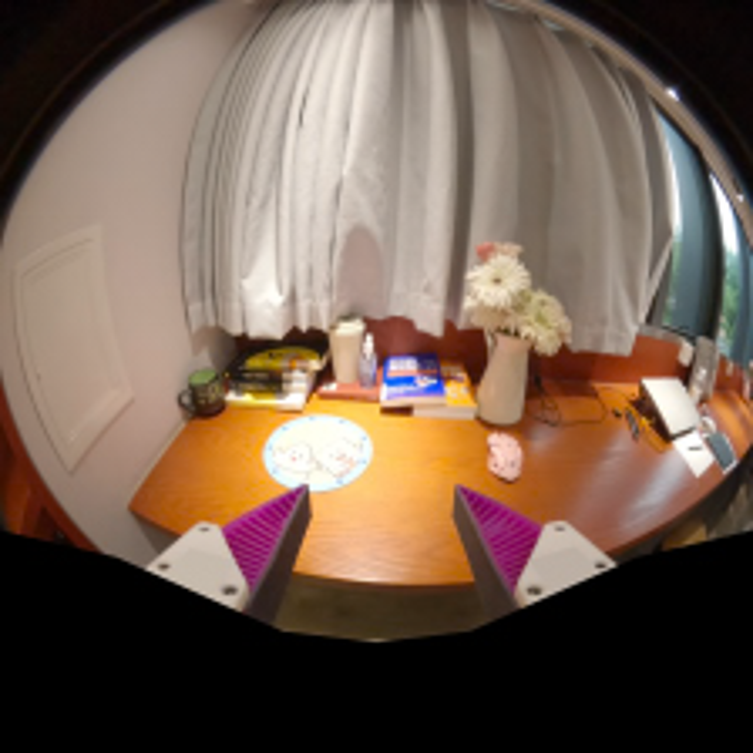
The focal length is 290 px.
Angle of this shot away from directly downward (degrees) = 60
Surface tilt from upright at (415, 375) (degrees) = 84
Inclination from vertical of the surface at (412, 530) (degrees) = 90
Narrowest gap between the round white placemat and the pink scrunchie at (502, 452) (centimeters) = 22.6
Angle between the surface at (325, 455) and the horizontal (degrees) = 1
